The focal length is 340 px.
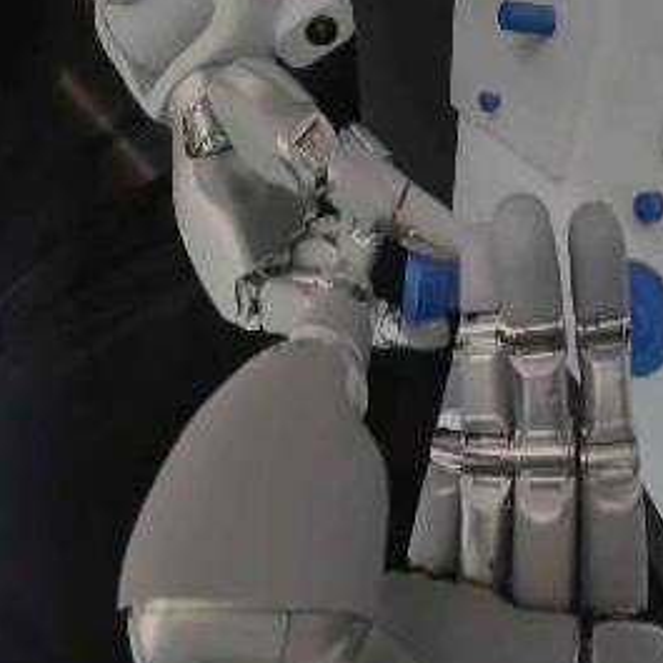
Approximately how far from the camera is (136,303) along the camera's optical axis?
1.08m

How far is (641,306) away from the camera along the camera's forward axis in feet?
0.46

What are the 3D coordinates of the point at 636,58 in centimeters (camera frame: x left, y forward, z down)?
(-14.5, 10.8, -12.0)

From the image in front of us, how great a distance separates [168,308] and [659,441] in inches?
44.94

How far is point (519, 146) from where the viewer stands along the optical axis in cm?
21.2

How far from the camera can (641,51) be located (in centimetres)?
10.4

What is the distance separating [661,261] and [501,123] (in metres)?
0.14

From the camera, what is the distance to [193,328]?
94.5cm

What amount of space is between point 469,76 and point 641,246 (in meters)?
0.17

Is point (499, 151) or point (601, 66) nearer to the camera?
point (601, 66)

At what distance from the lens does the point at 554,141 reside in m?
0.18

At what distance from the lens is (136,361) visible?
91.8cm

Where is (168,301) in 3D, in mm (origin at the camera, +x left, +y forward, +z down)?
(519, 1046, -84)

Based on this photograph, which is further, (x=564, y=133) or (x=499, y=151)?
(x=499, y=151)

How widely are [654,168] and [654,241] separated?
33mm

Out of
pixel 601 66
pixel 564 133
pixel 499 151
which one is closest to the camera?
pixel 601 66

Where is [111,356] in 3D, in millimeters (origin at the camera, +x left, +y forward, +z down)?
(682, 956, 44)

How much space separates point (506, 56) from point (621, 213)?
0.401 feet

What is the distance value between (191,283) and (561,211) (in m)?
1.06

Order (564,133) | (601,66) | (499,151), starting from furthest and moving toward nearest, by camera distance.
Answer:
1. (499,151)
2. (564,133)
3. (601,66)

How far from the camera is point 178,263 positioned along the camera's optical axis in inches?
45.88

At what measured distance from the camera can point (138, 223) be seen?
1.32 meters
